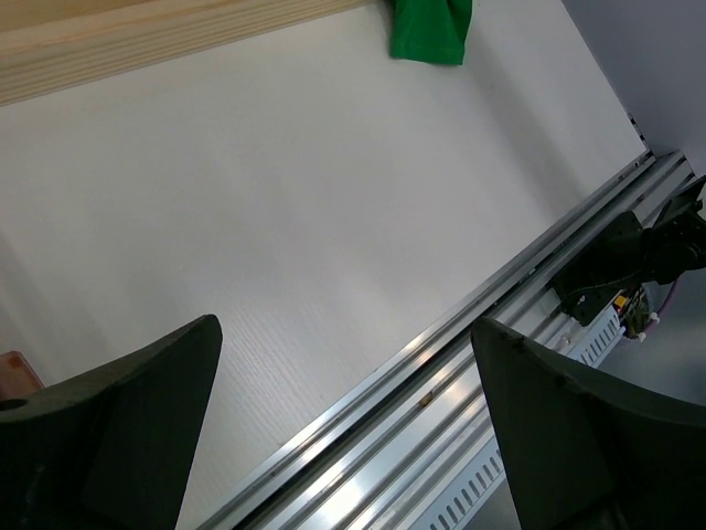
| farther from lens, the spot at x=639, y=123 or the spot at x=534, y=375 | The spot at x=639, y=123 |
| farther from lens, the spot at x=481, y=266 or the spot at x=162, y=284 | The spot at x=481, y=266 |
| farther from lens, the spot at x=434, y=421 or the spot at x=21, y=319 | The spot at x=434, y=421 |
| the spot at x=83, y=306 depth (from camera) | 0.306 metres |
